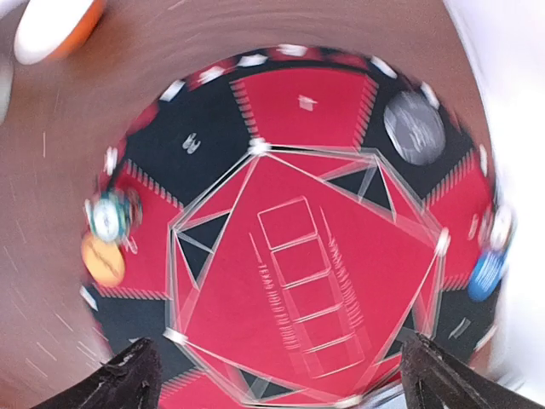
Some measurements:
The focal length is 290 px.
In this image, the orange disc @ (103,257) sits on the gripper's left.
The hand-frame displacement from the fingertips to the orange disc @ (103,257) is 18.0 cm to the left, 6.7 cm down and 15.2 cm forward.
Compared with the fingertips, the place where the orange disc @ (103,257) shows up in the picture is higher.
